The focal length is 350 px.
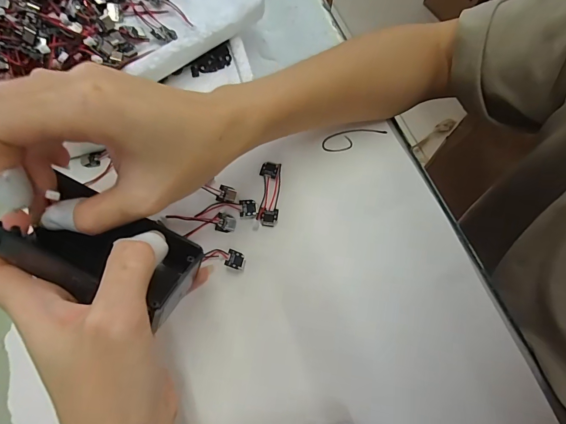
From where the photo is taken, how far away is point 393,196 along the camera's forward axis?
0.261 m

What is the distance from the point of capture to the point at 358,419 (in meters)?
0.208

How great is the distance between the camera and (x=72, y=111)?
0.133m

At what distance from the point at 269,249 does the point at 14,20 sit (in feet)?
0.730

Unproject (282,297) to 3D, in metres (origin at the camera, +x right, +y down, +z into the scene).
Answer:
(-0.001, 0.057, 0.230)

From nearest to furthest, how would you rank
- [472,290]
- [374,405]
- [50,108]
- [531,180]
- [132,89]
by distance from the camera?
1. [50,108]
2. [132,89]
3. [374,405]
4. [472,290]
5. [531,180]

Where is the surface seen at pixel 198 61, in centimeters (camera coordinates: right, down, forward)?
(-6.8, -12.3, 28.3)

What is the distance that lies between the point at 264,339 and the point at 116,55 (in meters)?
0.214

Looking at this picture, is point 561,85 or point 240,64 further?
point 240,64

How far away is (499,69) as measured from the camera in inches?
9.42

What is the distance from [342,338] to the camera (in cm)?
21.9

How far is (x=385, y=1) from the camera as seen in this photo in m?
1.409

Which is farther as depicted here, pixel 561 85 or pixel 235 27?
pixel 235 27

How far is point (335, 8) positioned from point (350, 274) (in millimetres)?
1429

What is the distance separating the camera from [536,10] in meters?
0.218

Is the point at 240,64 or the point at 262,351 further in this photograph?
the point at 240,64

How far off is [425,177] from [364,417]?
17.7 cm

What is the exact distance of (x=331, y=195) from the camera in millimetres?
258

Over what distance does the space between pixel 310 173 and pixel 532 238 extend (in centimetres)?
16.6

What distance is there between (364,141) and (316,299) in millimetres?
133

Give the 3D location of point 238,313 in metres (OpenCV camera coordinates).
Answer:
(-0.029, 0.066, 0.225)

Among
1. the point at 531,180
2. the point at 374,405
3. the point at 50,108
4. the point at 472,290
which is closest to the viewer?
the point at 50,108

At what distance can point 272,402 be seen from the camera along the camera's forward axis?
8.22 inches
